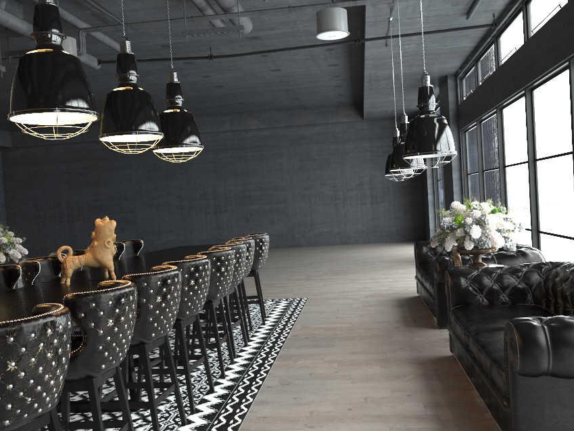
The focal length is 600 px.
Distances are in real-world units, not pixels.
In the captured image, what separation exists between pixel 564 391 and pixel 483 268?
2219 millimetres

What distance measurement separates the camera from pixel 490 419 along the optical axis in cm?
383

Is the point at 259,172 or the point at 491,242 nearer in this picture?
the point at 491,242

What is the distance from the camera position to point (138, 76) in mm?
5759

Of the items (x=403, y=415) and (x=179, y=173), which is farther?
(x=179, y=173)

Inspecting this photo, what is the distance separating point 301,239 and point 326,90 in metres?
5.17

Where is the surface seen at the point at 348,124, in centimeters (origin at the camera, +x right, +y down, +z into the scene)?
(192, -282, 1872)

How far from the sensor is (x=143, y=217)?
19.6 m

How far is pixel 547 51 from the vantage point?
6318 millimetres

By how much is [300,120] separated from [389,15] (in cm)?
1089

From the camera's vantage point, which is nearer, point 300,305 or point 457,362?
point 457,362

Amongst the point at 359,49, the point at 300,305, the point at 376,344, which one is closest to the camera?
the point at 376,344

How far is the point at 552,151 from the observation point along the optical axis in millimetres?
6644

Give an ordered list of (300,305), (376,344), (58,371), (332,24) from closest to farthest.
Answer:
(58,371)
(376,344)
(332,24)
(300,305)

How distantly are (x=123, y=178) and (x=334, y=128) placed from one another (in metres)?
7.07

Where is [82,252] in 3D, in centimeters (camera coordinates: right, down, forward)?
(-218, 40, 636)

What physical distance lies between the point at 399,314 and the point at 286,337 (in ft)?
5.50

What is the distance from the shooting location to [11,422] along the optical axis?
2264mm

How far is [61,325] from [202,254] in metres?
2.65

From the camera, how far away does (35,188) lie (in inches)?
790

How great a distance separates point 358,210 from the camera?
18757 mm

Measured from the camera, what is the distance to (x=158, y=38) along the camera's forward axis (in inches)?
397

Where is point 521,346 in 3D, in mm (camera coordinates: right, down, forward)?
(1188, 664, 3028)
